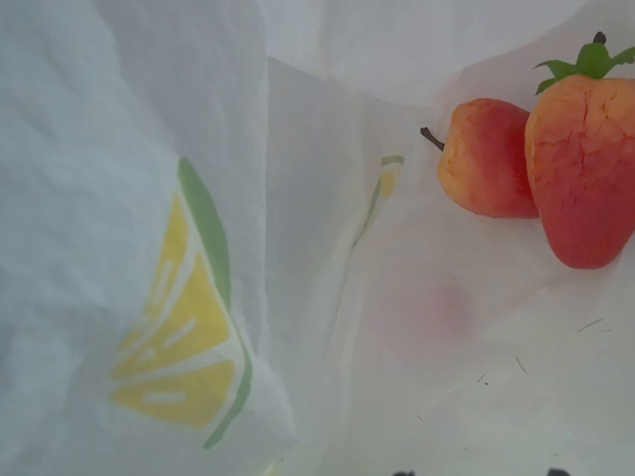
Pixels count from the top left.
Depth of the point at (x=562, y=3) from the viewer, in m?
0.21 m.

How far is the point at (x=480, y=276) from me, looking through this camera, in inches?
8 in.

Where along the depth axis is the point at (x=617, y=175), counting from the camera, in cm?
14 cm.

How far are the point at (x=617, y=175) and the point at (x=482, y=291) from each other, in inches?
4 in.

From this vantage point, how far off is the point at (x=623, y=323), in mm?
153 mm.

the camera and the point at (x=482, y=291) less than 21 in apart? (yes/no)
Yes.

